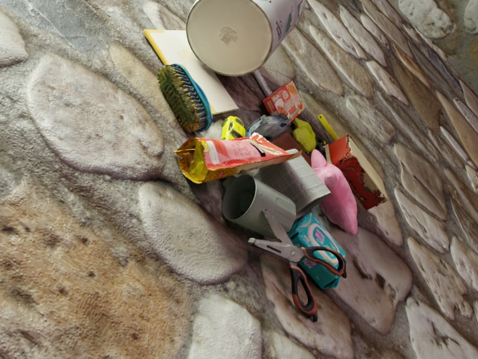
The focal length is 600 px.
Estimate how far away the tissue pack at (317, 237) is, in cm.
111.7
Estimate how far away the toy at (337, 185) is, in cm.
125.3
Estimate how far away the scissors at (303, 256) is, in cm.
101.7
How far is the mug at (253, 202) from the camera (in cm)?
104.9
